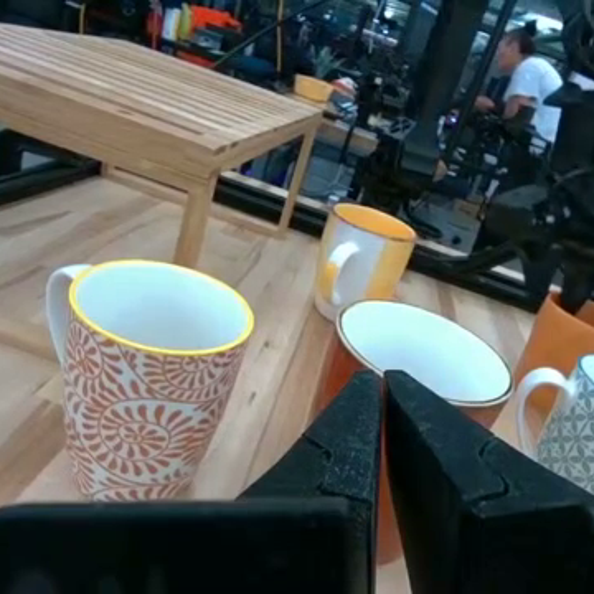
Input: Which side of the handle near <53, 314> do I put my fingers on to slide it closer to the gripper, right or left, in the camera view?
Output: left
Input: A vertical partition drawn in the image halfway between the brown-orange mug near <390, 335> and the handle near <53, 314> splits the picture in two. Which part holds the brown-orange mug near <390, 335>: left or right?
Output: right
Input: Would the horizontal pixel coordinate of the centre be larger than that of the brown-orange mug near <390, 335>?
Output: no
